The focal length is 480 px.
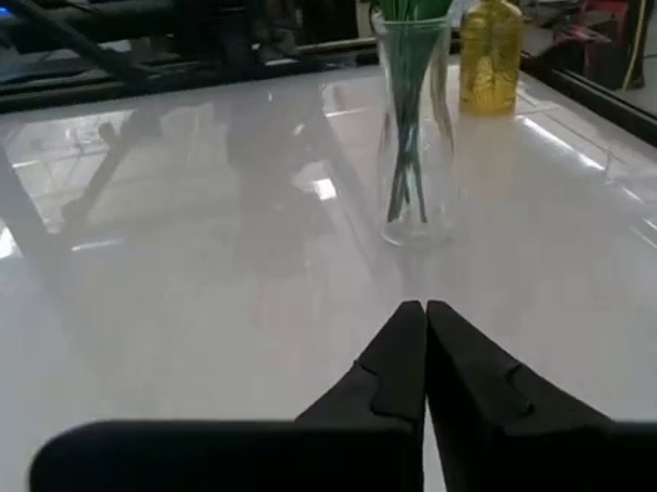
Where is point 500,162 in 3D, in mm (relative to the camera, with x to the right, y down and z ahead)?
(144, -70, 388)

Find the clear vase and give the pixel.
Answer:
(414, 137)

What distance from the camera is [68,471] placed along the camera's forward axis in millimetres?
37

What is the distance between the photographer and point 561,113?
456 mm

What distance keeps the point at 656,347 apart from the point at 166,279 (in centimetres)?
28.3

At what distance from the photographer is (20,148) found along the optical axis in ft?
1.67

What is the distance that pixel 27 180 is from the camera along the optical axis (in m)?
0.45

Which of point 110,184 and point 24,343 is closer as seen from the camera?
point 24,343

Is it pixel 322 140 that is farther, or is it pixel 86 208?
pixel 322 140

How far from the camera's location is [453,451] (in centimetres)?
7.7

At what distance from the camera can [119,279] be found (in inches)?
12.65

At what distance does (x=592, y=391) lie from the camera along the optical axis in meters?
0.21

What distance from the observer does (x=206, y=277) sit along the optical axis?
0.31m

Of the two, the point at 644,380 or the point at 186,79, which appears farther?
the point at 186,79

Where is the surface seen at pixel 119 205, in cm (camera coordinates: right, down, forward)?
(-16.3, -3.2, 39.5)

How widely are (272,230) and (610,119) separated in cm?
35.5

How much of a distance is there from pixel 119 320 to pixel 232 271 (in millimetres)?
69

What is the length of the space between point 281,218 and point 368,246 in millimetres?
74
